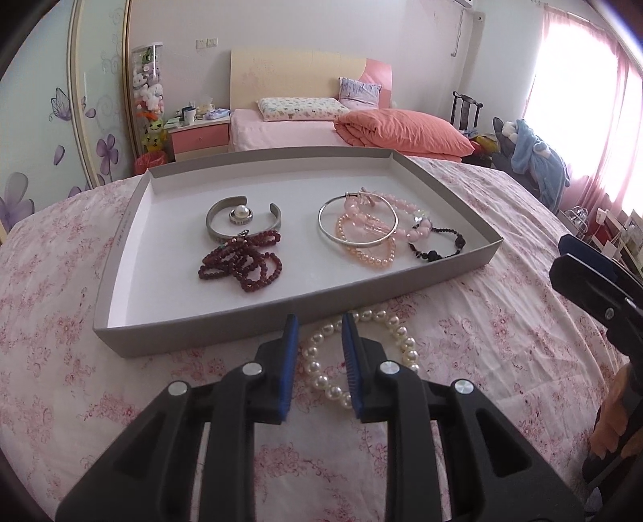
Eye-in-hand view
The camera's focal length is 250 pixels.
Operator: What distance is the spot at (429,309) from the camera at (cm)? Spell it out.
Robot: seventeen centimetres
Operator: How much is the distance from the spot at (464,86) to the floral pink bedsheet located at (482,341) (cm)? Spell it out.
Robot: three hundred thirty-two centimetres
Operator: Which has the larger distance to the camera, the spot at (524,198) or the floral pink bedsheet located at (482,341)?
Robot: the spot at (524,198)
Operator: Given the spot at (204,326) and the shallow grey cardboard tray located at (121,241), return the one farther from the camera.
Robot: the shallow grey cardboard tray located at (121,241)
Operator: From where this photo was taken, how far away is the spot at (229,172) (cm)? Spell it out.
Robot: twenty-six centimetres
Operator: how far away is the spot at (464,86) from the camera in this shot
(Unit: cm) Spell it out.
Robot: two hundred four centimetres
Operator: Estimate the distance between the camera and the spot at (198,72). (Unit: cm) Spell it out.
Robot: one hundred thirty-four centimetres
Operator: Find the distance between the spot at (365,104) and the camera. (Unit: cm) Spell it out.
Robot: one hundred eighty centimetres
